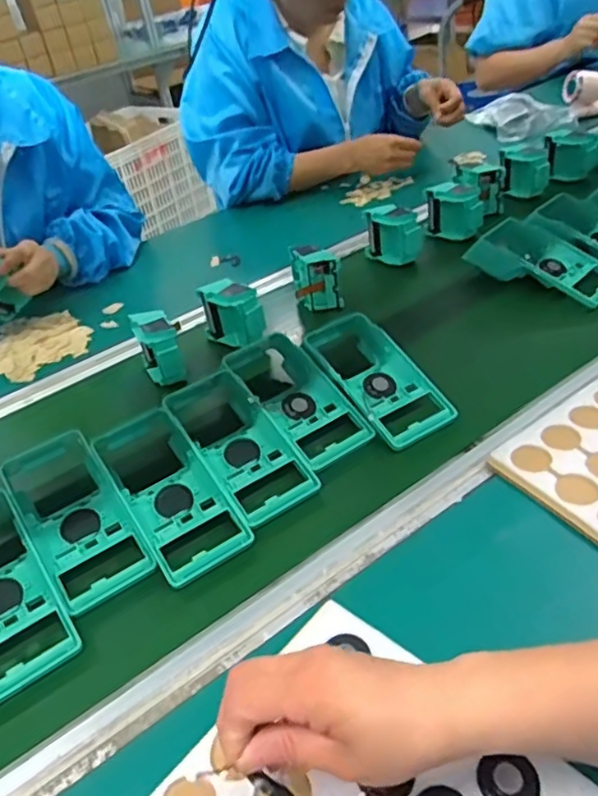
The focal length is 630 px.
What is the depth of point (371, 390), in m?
0.649
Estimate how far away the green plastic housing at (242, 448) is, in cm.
61.7
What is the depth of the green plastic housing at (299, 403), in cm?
66.3
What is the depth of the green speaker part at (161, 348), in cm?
73.5
